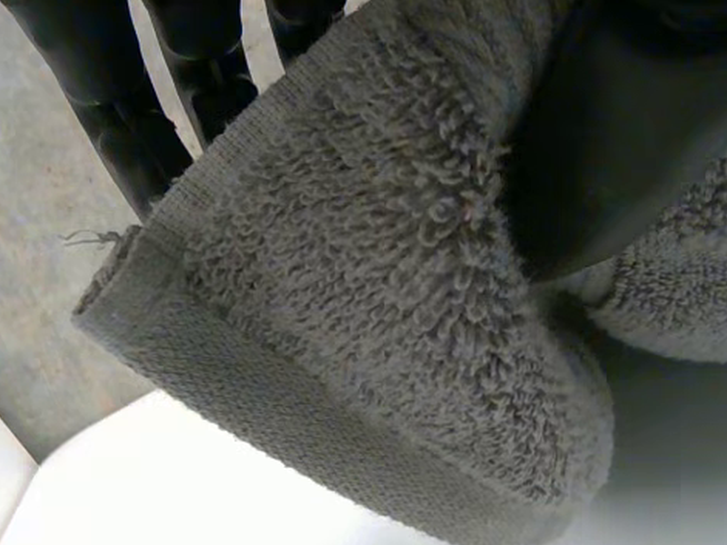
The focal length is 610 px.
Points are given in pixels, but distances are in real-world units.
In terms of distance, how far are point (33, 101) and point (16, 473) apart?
0.347 m

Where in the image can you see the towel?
[385, 297]

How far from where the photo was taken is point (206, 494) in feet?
1.362

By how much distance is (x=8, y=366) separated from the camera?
24.08 inches

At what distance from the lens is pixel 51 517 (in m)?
0.489

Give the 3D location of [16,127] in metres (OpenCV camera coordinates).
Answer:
(-0.321, -0.134, 0.571)

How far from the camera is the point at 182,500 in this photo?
0.420 m

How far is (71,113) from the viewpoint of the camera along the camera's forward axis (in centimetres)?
58.0

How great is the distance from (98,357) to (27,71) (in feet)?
0.925

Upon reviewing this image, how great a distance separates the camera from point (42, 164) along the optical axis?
0.583 metres

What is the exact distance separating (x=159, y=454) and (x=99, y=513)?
0.063 metres

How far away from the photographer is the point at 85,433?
63.2 cm

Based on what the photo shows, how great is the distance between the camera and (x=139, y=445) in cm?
54.0

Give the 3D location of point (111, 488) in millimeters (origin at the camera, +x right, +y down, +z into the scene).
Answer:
(-201, 174, 487)

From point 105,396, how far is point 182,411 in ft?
0.416
